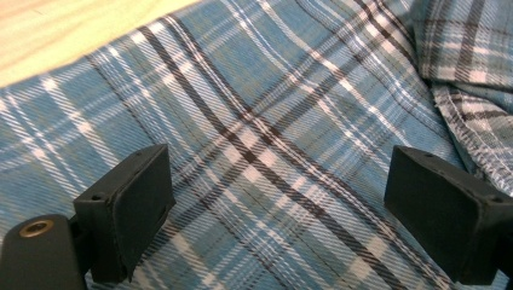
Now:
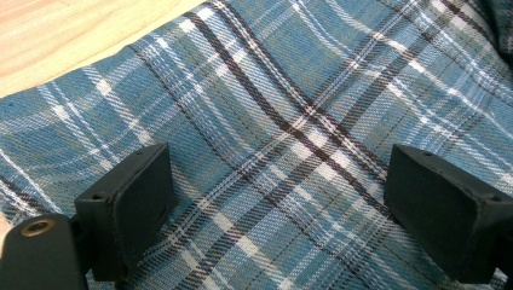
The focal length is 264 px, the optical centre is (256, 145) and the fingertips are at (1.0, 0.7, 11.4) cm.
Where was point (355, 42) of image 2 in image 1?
[295, 58]
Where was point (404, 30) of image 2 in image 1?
[338, 52]
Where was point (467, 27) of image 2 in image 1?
[395, 51]
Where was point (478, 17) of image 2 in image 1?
[406, 42]
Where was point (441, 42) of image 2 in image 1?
[370, 64]
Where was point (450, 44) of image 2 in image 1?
[378, 65]
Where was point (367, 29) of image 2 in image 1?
[307, 47]
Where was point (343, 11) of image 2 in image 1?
[287, 28]
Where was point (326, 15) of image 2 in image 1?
[271, 32]
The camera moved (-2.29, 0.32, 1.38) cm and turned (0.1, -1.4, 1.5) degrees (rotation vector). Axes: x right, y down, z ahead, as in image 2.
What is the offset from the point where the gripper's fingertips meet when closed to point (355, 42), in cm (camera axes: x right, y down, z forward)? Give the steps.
In image 1: (295, 58)
Lens distortion: small
With the camera's turn undone = (295, 58) rotated by (-0.1, 1.4, -1.5) degrees = (299, 57)
Shift in x = 299 − 355 = -56 px
Pixels from centre = 299 − 256 = 43 px
Depth = (focal length × move right − pixels from centre × move ahead) / shift = (264 × (-2.29) − 43 × 1.38) / (-56) = (-604.56 − 59.34) / (-56) = -663.9 / (-56) = 11.9 cm
Right of the camera = (x − centre x) × depth / focal length = (355 − 256) × 11.9 / 264 = 4.5 cm
Down from the camera = (y − centre y) × depth / focal length = (42 − 145) × 11.9 / 264 = -4.6 cm
Offset = (right, down, depth) − fingertips = (4.5, -4.6, 11.9) − (1.0, 0.7, 11.4) = (3.5, -5.3, 0.5) cm
If I closed now, would that point be between the fingertips? no
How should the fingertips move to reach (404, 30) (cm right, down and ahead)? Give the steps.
In image 1: (338, 52)
Lens distortion: small
With the camera's turn undone = (338, 52) rotated by (-0.1, 1.4, -1.5) degrees = (343, 50)
Shift in x = 343 − 404 = -61 px
Pixels from centre = 343 − 256 = 87 px
Depth = (focal length × move right − pixels from centre × move ahead) / shift = (264 × (-2.29) − 87 × 1.38) / (-61) = (-604.56 − 120.06) / (-61) = -724.62 / (-61) = 11.9 cm
Right of the camera = (x − centre x) × depth / focal length = (404 − 256) × 11.9 / 264 = 6.7 cm
Down from the camera = (y − centre y) × depth / focal length = (30 − 145) × 11.9 / 264 = -5.2 cm
Offset = (right, down, depth) − fingertips = (6.7, -5.2, 11.9) − (1.0, 0.7, 11.4) = (5.7, -5.9, 0.5) cm
If I closed now, would that point be between the fingertips? no
